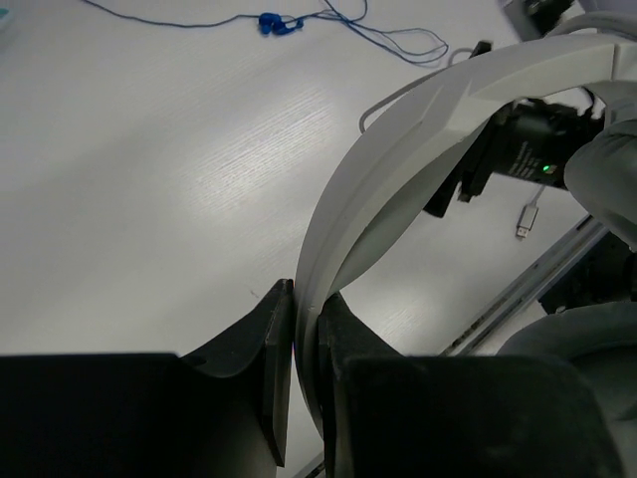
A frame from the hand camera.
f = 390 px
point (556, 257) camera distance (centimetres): 53
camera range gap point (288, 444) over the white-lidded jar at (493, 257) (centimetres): Can't see any white-lidded jar.
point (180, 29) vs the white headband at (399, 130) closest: white headband at (399, 130)
